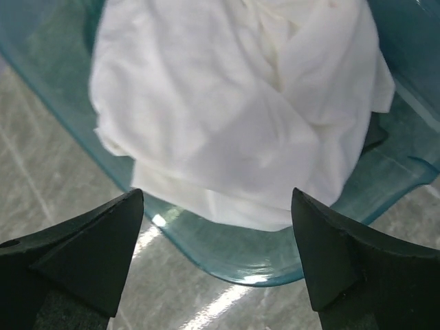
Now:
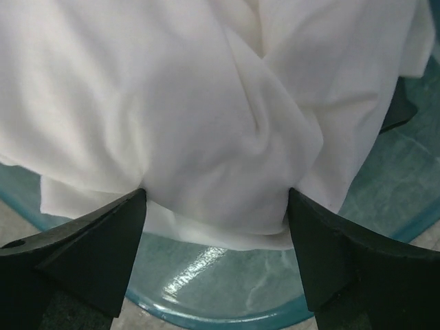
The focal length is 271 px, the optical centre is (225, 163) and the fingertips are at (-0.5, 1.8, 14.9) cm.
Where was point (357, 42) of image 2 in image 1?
[341, 87]
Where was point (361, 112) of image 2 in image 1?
[345, 128]
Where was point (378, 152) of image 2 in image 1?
[367, 169]
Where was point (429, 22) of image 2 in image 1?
[389, 78]
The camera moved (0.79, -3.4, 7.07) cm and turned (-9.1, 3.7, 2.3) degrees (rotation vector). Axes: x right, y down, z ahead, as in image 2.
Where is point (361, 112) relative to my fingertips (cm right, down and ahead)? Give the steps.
In image 1: (345, 128)
Lens distortion: small
With the camera's turn undone = (345, 128) rotated by (9.1, -3.7, -2.3) degrees = (326, 80)
Shift in x = 326 - 361 = -35 px
Pixels from centre = 326 - 225 = 101 px
Depth = (focal length * move right - pixels from centre * move ahead) / shift = (271 * 0.79 - 101 * 7.07) / (-35) = (214.09 - 714.07) / (-35) = -499.98 / (-35) = 14.3 cm
Right of the camera = (x - centre x) * depth / focal length = (361 - 225) * 14.3 / 271 = 7.2 cm
Down from the camera = (y - centre y) * depth / focal length = (112 - 163) * 14.3 / 271 = -2.7 cm
From the fingertips = (right, down, depth) - fingertips = (7.2, -2.7, 14.3) - (-0.5, 1.8, 14.9) = (7.7, -4.5, -0.6) cm
Would closing now pinch that exact spot? no
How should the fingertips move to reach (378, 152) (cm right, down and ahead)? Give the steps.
In image 1: (367, 169)
Lens distortion: small
With the camera's turn undone = (367, 169) rotated by (9.1, -3.7, -2.3) degrees = (346, 121)
Shift in x = 346 - 378 = -32 px
Pixels from centre = 346 - 225 = 121 px
Depth = (focal length * move right - pixels from centre * move ahead) / shift = (271 * 0.79 - 121 * 7.07) / (-32) = (214.09 - 855.47) / (-32) = -641.38 / (-32) = 20.0 cm
Right of the camera = (x - centre x) * depth / focal length = (378 - 225) * 20.0 / 271 = 11.3 cm
Down from the camera = (y - centre y) * depth / focal length = (152 - 163) * 20.0 / 271 = -0.8 cm
From the fingertips = (right, down, depth) - fingertips = (11.3, -0.8, 20.0) - (-0.5, 1.8, 14.9) = (11.8, -2.6, 5.1) cm
Would closing now pinch that exact spot? no
